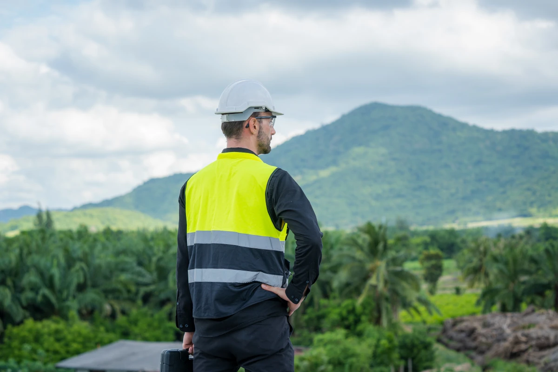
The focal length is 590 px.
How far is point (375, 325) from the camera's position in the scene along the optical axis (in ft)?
162

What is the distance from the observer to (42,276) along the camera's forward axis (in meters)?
43.7

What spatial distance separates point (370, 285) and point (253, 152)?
4626 cm

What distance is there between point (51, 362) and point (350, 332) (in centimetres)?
2338

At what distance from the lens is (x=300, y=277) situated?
10.2ft

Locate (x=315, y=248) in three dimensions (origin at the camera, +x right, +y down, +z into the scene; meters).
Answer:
(0.19, 0.33, 3.09)

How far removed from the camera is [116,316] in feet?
158

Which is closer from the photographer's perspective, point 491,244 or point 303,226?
point 303,226

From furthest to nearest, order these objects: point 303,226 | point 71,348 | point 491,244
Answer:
point 491,244 > point 71,348 > point 303,226

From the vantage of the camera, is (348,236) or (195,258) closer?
(195,258)

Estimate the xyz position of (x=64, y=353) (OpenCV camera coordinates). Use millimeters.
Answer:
(-14080, 10999, 38438)

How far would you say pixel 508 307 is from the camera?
57.9 m

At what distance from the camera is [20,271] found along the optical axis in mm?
44312

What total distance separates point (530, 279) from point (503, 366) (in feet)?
34.0

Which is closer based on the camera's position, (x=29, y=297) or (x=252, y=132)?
(x=252, y=132)

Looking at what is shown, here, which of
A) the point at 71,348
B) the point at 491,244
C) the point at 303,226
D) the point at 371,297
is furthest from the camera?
the point at 491,244

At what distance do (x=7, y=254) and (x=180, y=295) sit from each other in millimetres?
46374

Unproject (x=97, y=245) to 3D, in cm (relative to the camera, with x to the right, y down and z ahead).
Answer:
(-1801, 588, 5809)

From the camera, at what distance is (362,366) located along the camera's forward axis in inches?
1422

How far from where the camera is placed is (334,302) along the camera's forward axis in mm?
51219

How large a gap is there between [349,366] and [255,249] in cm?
3402

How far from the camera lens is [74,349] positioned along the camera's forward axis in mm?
38812

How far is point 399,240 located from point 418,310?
6.60 m
